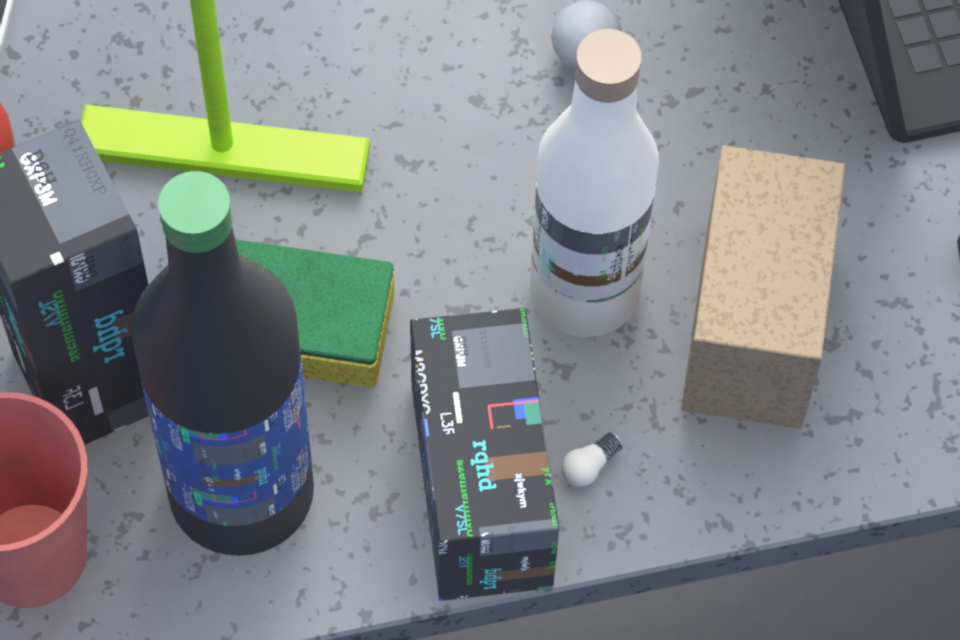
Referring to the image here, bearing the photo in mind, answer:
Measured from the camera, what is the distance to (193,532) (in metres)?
1.371

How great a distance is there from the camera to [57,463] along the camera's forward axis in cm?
134.0

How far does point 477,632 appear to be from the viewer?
2.247 m

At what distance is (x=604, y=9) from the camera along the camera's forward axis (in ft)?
4.898

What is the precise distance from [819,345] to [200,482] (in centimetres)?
31.6

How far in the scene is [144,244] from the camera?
57.56 inches

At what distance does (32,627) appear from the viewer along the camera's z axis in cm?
136.1

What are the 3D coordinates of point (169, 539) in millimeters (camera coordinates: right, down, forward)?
(-160, 113, 1384)

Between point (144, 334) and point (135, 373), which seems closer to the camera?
point (144, 334)

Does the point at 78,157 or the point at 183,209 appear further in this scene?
the point at 78,157

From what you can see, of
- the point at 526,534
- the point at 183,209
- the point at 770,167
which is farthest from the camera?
the point at 770,167

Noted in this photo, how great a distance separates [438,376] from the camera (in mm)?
1340

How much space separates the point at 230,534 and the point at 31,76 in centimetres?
31.7

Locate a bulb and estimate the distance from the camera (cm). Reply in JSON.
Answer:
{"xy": [590, 459], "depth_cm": 138.7}

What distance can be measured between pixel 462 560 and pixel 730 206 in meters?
0.231

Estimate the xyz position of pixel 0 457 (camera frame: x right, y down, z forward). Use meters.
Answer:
(-0.240, 0.069, 1.344)

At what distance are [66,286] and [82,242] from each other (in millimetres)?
28

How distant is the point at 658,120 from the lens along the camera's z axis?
1.502 m
